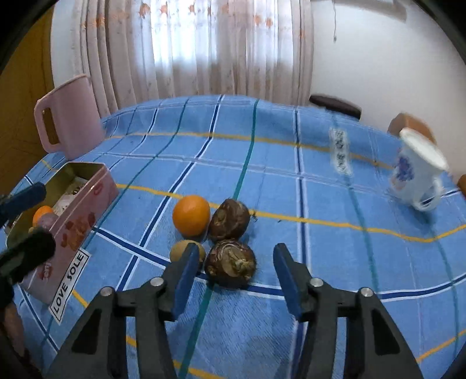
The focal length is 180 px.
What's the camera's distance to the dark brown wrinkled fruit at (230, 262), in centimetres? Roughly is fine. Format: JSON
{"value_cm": 12}
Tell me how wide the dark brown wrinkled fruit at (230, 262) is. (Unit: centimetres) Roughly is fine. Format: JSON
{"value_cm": 4}
